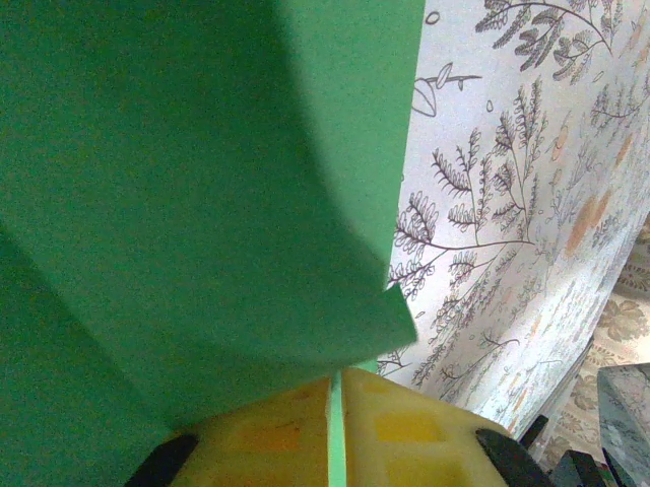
Report the depth value at point (16, 94).

3.7 cm or so.

Looking from the camera, how much further away is point (439, 50) than the broad paper at (203, 182)?

Point (439, 50) sits 2.5 cm further back.

Estimate how far from the lens point (513, 226) is.

Somewhere near 14.8 cm.

